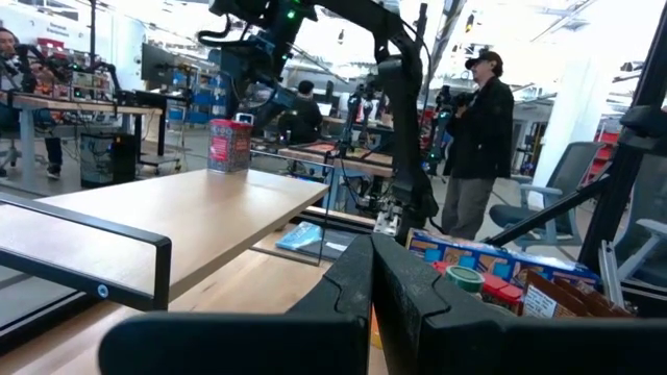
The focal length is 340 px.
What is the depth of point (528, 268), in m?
0.629
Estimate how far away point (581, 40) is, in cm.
360.3
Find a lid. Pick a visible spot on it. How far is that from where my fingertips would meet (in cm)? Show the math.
Where the fingertips would meet: at (367, 249), depth ≈ 11.0 cm
Lid: at (464, 276), depth ≈ 38.9 cm
Forward = object depth - fingertip depth = 38.9 - 11.0 = 27.9 cm
Right of the fingertips ≈ 13.9 cm
Down from the fingertips ≈ 8.1 cm
Distance = √(forward² + right² + down²) = √(27.9² + 13.9² + 8.1²) = 32.2 cm
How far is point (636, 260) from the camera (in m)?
1.275
